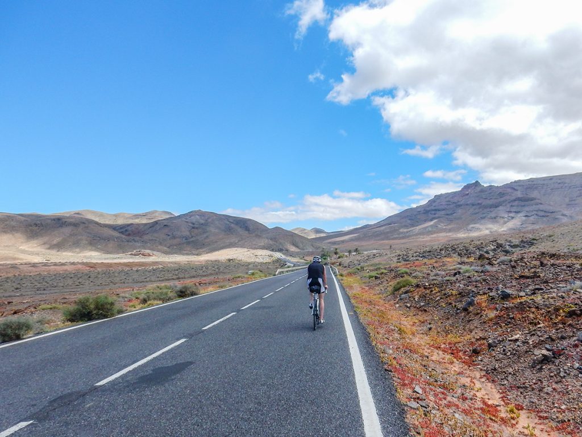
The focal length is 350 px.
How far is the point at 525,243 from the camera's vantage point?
38000 mm

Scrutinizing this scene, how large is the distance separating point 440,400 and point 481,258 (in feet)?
79.5

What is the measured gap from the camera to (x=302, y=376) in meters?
5.68

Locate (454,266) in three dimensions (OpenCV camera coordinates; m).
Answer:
(11.10, 3.21, 23.83)

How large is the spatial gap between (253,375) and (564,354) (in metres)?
5.62

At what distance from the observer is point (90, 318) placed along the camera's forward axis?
13.0 metres

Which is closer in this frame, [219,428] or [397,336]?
[219,428]

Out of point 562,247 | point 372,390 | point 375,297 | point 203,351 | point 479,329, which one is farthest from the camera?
point 562,247

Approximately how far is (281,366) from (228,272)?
158ft

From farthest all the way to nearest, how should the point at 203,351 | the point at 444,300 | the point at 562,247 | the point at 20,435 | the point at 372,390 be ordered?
1. the point at 562,247
2. the point at 444,300
3. the point at 203,351
4. the point at 372,390
5. the point at 20,435

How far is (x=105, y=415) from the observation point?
4430 millimetres

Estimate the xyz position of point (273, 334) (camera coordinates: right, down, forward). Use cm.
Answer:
(-44, 293, 889)

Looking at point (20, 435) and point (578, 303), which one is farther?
point (578, 303)

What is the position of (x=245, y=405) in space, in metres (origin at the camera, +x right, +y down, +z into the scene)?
(-0.59, 2.44, 4.59)

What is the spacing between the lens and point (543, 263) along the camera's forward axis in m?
17.0

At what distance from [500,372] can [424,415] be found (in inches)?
129

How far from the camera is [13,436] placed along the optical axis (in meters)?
3.93

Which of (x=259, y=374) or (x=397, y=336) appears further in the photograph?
(x=397, y=336)

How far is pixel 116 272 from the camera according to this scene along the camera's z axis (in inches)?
2370

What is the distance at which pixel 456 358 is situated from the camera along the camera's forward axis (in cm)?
823

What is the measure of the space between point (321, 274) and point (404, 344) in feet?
9.11

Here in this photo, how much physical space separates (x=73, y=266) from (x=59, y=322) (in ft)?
210

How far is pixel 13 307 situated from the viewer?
2436 cm
